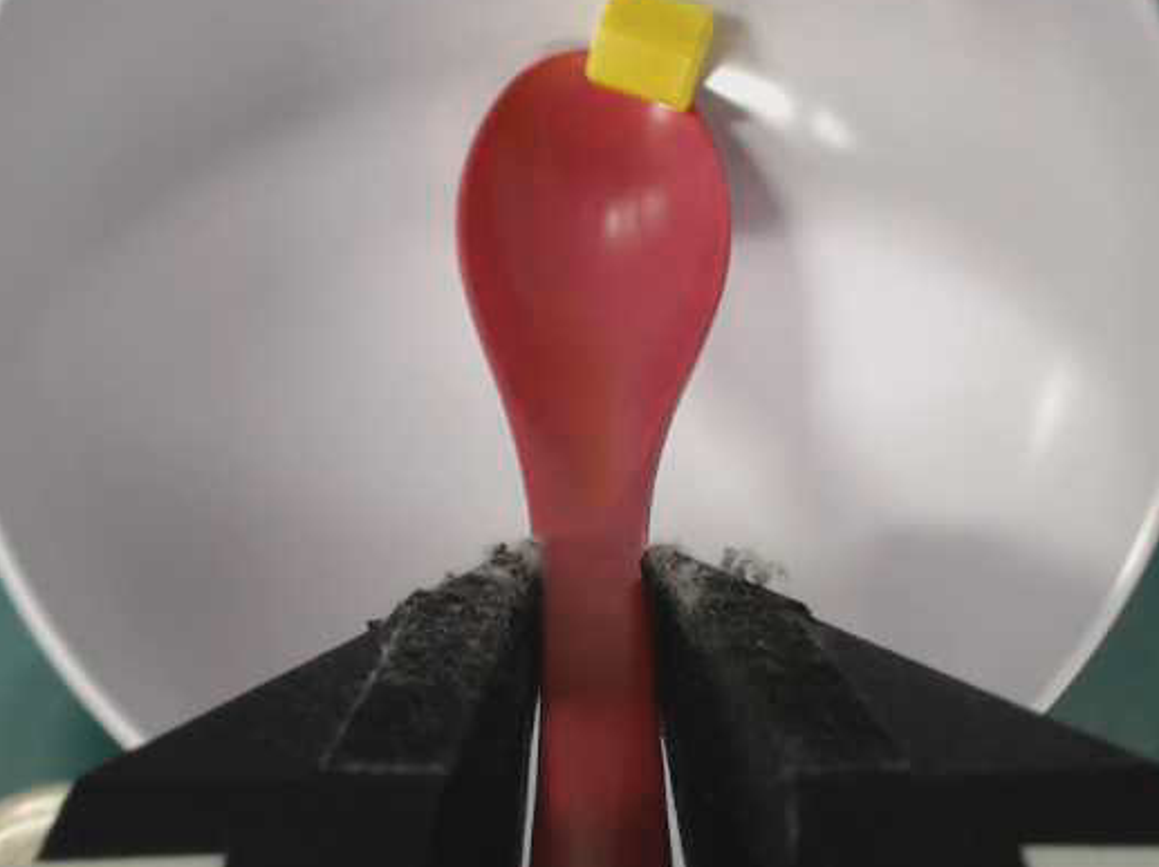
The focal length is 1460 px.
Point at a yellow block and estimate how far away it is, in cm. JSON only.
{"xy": [651, 41], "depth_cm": 19.5}
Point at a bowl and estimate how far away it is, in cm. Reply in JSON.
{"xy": [223, 415], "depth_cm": 22.7}
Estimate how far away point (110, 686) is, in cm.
20.3
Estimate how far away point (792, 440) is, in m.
0.232
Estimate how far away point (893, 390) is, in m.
0.222
